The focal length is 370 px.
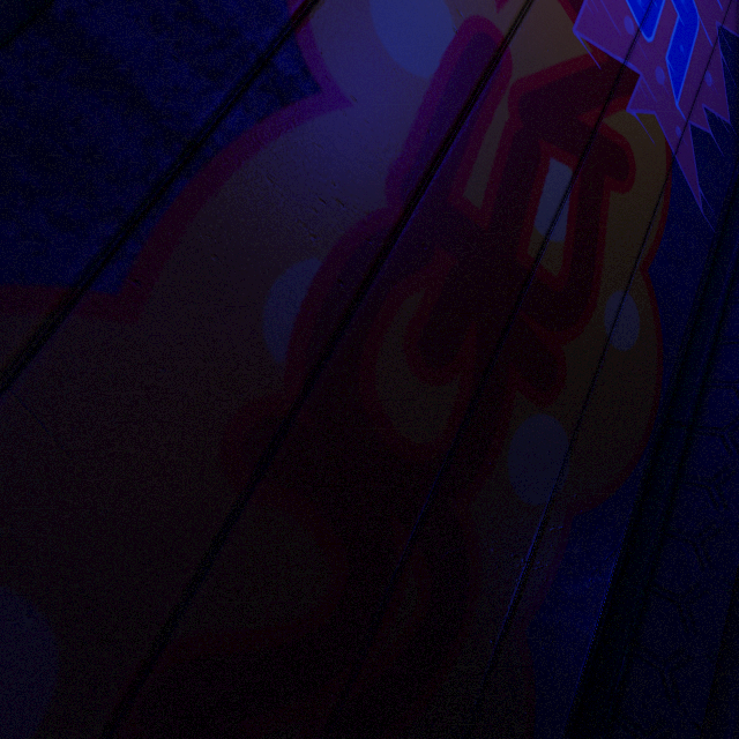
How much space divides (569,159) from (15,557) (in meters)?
3.42

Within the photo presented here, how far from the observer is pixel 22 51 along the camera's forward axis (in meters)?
1.21

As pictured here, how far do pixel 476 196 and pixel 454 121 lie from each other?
0.41 meters

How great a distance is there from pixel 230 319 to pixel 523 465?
1.84m

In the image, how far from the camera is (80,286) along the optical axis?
1271 mm

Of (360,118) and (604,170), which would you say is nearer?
(360,118)

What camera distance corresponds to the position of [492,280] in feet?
7.00

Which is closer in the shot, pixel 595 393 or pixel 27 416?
pixel 27 416

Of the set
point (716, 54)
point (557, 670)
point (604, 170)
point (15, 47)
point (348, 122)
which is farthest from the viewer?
point (716, 54)

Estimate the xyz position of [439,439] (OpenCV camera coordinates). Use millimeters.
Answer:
(369, 369, 1952)

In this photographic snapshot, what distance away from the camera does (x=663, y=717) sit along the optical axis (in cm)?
219

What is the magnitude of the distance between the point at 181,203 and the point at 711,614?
11.9 ft

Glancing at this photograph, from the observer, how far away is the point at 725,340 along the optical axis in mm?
3004

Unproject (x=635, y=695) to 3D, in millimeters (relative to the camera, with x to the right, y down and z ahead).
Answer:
(1678, 2057, 2330)

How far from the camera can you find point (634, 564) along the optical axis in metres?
2.62

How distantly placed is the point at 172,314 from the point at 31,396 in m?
0.50

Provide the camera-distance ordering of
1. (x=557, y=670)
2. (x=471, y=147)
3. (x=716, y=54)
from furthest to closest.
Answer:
(x=716, y=54) → (x=557, y=670) → (x=471, y=147)

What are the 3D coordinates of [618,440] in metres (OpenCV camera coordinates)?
(1.80, 0.51, 2.67)

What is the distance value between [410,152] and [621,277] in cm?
189

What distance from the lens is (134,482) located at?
134 cm

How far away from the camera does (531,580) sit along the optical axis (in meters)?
2.26

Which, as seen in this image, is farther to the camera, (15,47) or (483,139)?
(483,139)

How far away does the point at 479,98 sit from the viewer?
82.8 inches
